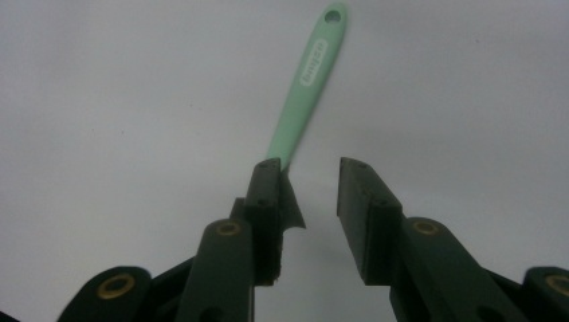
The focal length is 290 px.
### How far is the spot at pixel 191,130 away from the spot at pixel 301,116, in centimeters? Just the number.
6.6

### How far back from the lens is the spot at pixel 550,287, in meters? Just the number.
0.056

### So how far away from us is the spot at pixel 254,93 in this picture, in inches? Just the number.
6.4

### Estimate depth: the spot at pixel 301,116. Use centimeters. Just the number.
15.0

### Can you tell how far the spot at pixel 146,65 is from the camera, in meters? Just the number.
0.177

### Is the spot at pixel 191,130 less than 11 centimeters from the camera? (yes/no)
No

